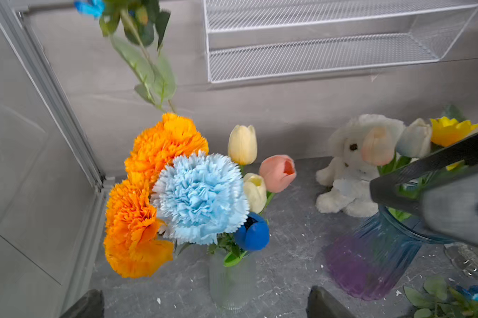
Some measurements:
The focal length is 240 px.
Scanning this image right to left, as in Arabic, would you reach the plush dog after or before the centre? before
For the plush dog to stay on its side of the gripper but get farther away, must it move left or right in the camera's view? right
